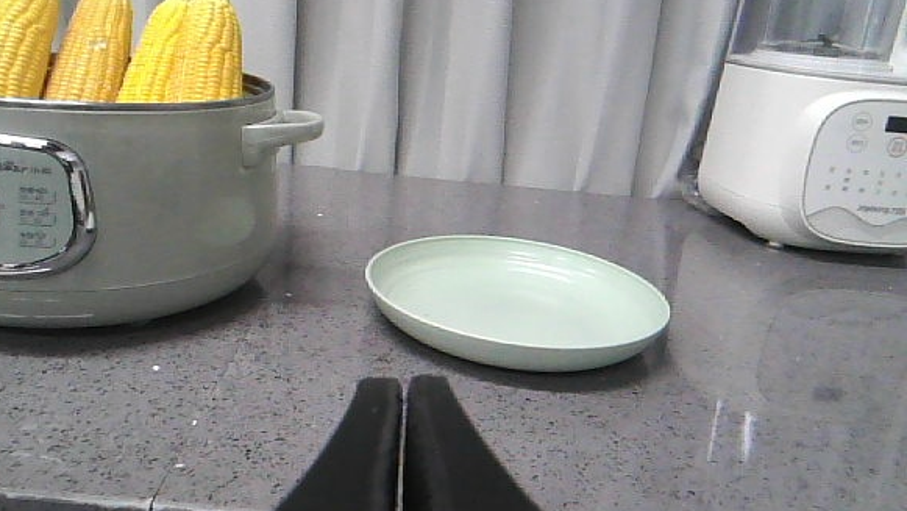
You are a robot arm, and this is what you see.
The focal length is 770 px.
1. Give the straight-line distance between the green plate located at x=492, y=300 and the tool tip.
42.3 cm
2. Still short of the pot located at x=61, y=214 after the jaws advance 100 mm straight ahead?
yep
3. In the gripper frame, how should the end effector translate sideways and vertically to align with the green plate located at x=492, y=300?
right: 6.4 cm and down: 16.1 cm
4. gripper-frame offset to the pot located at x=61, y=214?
left: 17.2 cm, down: 5.8 cm and forward: 27.2 cm
